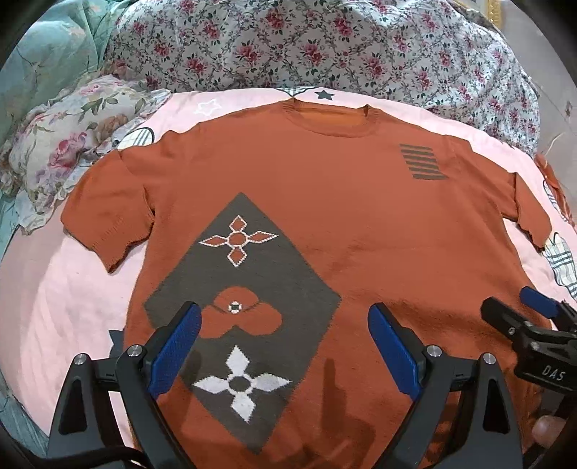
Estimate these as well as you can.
The actual distance between the rust-orange knit short-sleeve sweater @ (325, 202) and the surface at (291, 330) is close to 14.4 cm.
Seen from the camera, of the surface at (316, 161) and the rust-orange knit short-sleeve sweater @ (325, 202) the further one is the surface at (316, 161).
The surface at (291, 330) is at a depth of 16.0 cm.
Measured point to point, the surface at (410, 187) and the surface at (316, 161) are 13.6 cm apart.
Ranking the surface at (191, 243) and the surface at (410, 187) by depth, the farther comes out as the surface at (410, 187).
Between the surface at (131, 253) and the surface at (405, 160), the object deeper in the scene is the surface at (405, 160).
